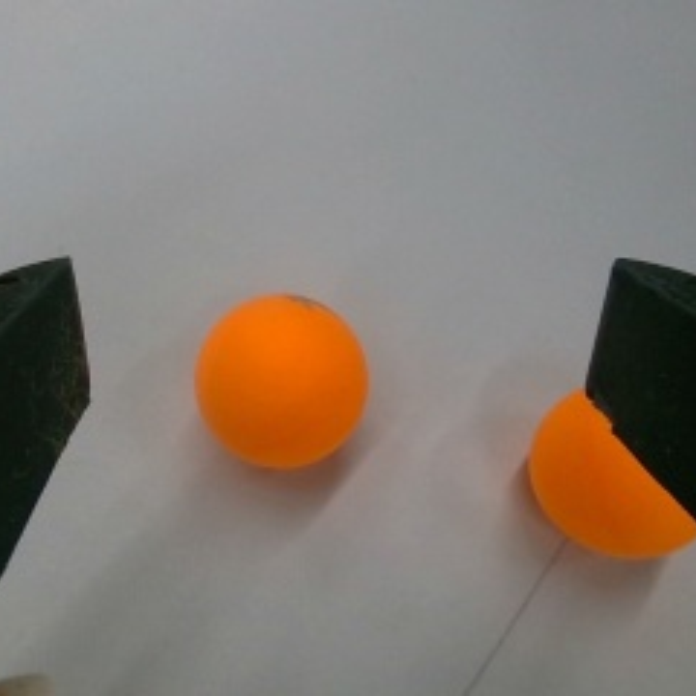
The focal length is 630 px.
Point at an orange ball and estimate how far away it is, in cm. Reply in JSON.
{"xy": [282, 361], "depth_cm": 12.9}
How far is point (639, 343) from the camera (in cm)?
9.0
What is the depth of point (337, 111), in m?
0.222
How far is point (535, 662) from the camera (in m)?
0.141
